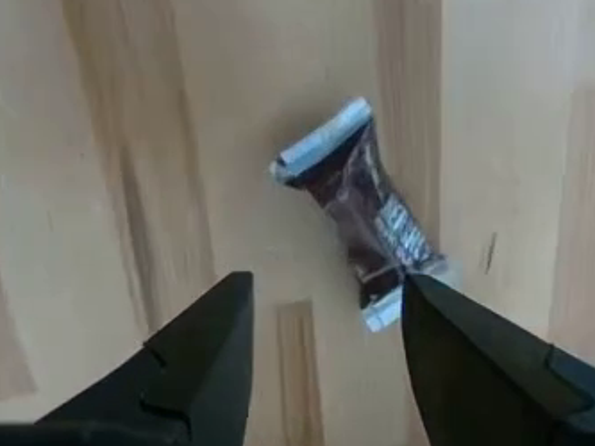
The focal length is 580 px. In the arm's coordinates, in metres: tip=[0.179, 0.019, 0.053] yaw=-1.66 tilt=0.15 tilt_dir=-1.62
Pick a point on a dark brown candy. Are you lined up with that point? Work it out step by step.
Dark brown candy: pixel (358, 218)
Spot straight below the gripper: (289, 194)
Offset right in the picture ≈ 0.017 m
Offset up in the picture ≈ -0.003 m
Picture right, in the arm's axes = (cos(yaw), sin(yaw)) = (cos(-1.66), sin(-1.66)) = (-0.089, -0.996)
Picture up, in the arm's axes = (-sin(yaw), cos(yaw)) = (0.996, -0.089)
Move = offset right × picture right + offset up × picture up = 0.017 × (-0.089, -0.996) + (-0.003) × (0.996, -0.089) = (-0.005, -0.017) m
Target = tip + move = (0.179, 0.019) + (-0.005, -0.017) = (0.174, 0.002) m
Distance to move = √((-0.005)² + (-0.017)²) = 0.018 m
Lined up (within 0.02 m)? 0.018 < 0.02, so yes
